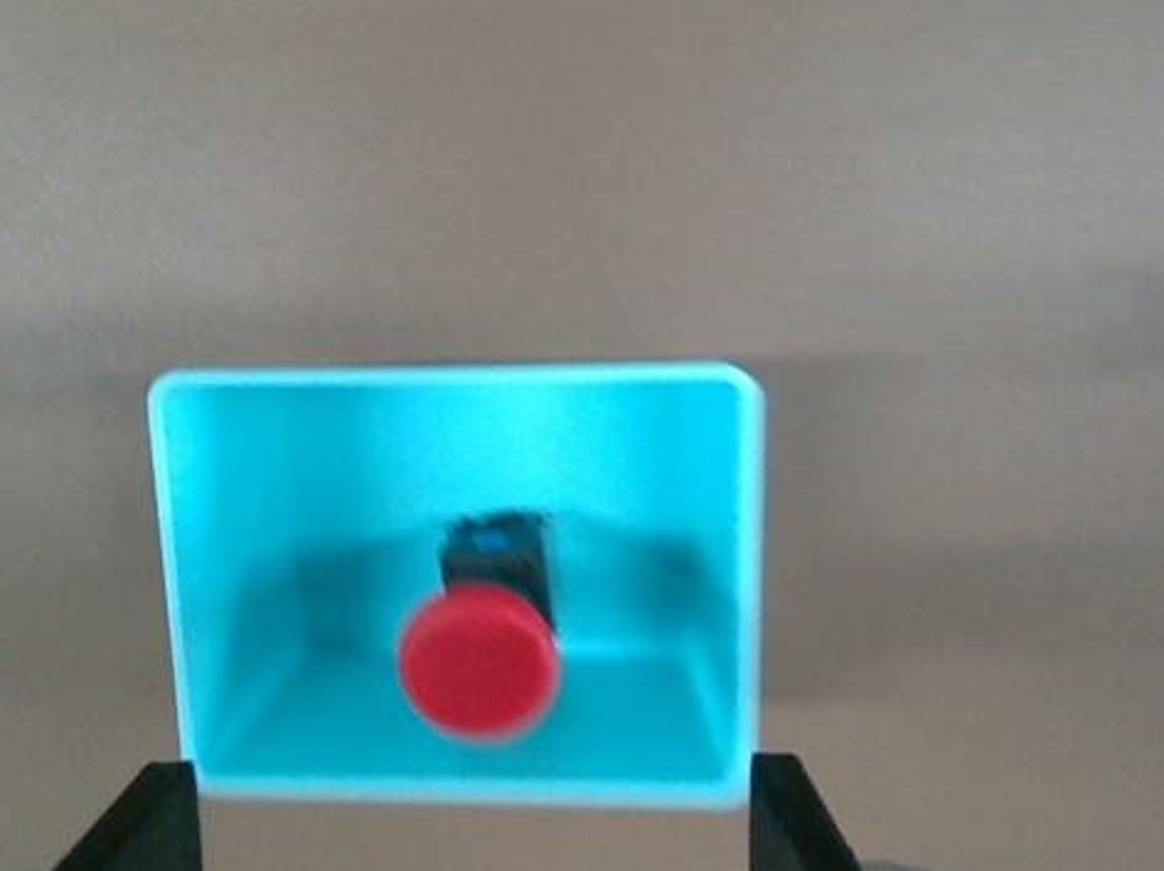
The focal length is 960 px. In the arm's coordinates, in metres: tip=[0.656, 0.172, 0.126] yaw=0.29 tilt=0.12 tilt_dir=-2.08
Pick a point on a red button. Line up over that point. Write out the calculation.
Red button: at (478, 655)
Going straight down, the gripper lands at: (515, 649)
Error right in the picture ≈ -0.009 m
Error up in the picture ≈ -0.002 m
Picture right, in the arm's axes = (cos(yaw), sin(yaw)) = (cos(0.29), sin(0.29)) = (0.958, 0.286)
Picture up, in the arm's axes = (-sin(yaw), cos(yaw)) = (-0.286, 0.958)
Move = error right × picture right + error up × picture up = -0.009 × (0.958, 0.286) + (-0.002) × (-0.286, 0.958) = (-0.008, -0.004) m
New position = tip + move = (0.656, 0.172) + (-0.008, -0.004) = (0.648, 0.168) m
Length of the move = √((-0.008)² + (-0.004)²) = 0.009 m
Already lined up (within 0.02 m)? 0.009 < 0.02, so yes
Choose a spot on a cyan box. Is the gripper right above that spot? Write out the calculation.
Cyan box: at (311, 485)
Going straight down, the gripper lands at: (515, 649)
Error right in the picture ≈ -0.072 m
Error up in the picture ≈ 0.020 m
Picture right, in the arm's axes = (cos(yaw), sin(yaw)) = (cos(0.29), sin(0.29)) = (0.958, 0.286)
Picture up, in the arm's axes = (-sin(yaw), cos(yaw)) = (-0.286, 0.958)
Move = error right × picture right + error up × picture up = -0.072 × (0.958, 0.286) + 0.020 × (-0.286, 0.958) = (-0.075, -0.001) m
New position = tip + move = (0.656, 0.172) + (-0.075, -0.001) = (0.581, 0.171) m
Length of the move = √((-0.075)² + (-0.001)²) = 0.075 m
Lined up (within 0.02 m)? 0.075 ≥ 0.02, so no
